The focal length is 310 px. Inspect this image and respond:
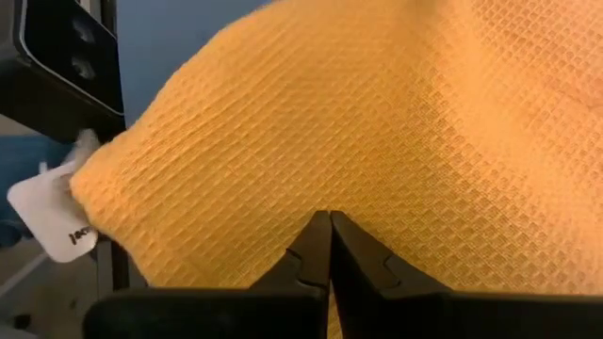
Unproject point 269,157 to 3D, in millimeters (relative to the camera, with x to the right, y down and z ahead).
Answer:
(-12, -5, 113)

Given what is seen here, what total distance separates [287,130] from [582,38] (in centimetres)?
12.8

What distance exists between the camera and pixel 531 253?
0.098 m

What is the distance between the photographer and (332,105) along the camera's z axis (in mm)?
120

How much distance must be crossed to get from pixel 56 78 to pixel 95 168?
0.034 meters

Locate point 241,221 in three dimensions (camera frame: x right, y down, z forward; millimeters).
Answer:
(-21, 18, 107)

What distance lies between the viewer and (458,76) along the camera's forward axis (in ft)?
0.394

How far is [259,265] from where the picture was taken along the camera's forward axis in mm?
106

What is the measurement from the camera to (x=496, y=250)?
99mm

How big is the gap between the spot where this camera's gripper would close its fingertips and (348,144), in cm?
3.1

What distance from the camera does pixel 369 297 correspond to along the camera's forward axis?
0.063 metres

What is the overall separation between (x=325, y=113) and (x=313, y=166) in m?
0.022

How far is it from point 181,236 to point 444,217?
89 millimetres

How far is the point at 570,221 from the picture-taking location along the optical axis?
10.3 centimetres

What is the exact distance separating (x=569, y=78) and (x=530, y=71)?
0.047ft

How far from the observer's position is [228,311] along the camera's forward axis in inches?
1.37

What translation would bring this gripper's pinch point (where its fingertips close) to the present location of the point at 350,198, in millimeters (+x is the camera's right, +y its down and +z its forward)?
(7, -8, 4)

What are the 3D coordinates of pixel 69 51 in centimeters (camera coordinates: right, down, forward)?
(-8.9, -4.6, 11.6)

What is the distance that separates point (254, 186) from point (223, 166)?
13 millimetres

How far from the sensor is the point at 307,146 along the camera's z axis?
0.116 metres

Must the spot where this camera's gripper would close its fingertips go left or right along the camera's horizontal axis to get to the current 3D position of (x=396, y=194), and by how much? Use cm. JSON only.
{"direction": "right", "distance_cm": 2.3}
